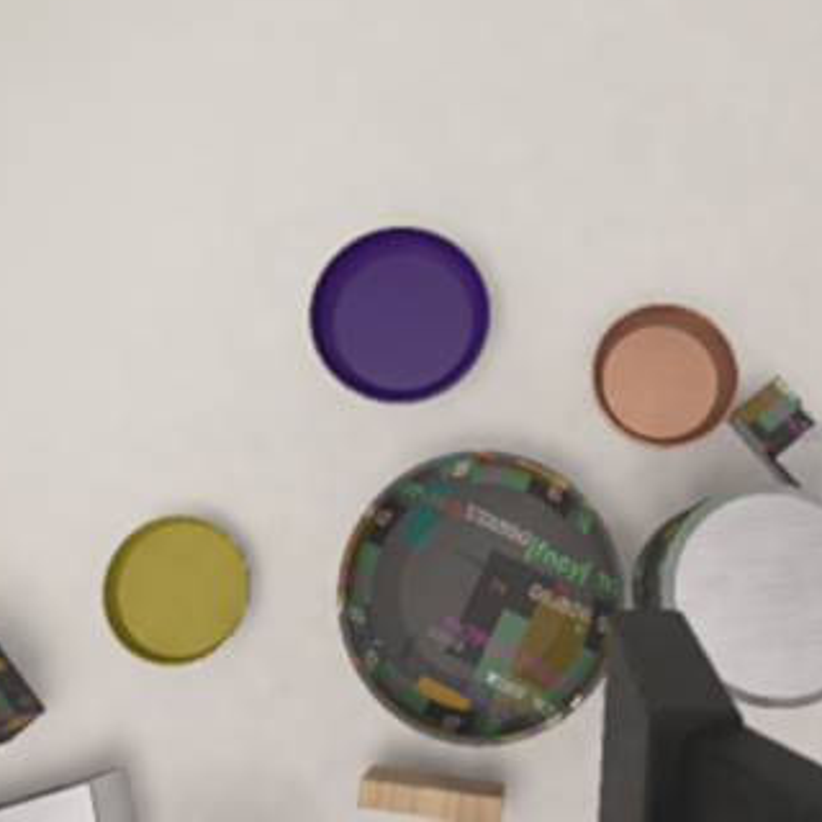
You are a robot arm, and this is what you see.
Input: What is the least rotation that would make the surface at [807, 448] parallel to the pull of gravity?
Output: around 90 degrees
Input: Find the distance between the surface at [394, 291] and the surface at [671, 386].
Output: around 13cm
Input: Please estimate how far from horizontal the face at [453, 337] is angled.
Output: around 1 degree
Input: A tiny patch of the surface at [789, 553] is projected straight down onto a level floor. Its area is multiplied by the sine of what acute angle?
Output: around 90 degrees
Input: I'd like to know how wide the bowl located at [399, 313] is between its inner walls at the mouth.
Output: around 8cm
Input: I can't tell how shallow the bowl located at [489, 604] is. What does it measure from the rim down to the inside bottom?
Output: around 3cm
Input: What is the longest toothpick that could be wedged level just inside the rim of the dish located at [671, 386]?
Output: around 6cm
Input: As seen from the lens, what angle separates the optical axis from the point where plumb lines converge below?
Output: around 11 degrees
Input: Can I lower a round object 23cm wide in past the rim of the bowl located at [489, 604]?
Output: no
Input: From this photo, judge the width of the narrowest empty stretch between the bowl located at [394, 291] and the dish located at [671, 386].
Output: around 5cm
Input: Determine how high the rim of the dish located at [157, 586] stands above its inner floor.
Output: around 1cm
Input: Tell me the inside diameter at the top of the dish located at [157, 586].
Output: around 6cm
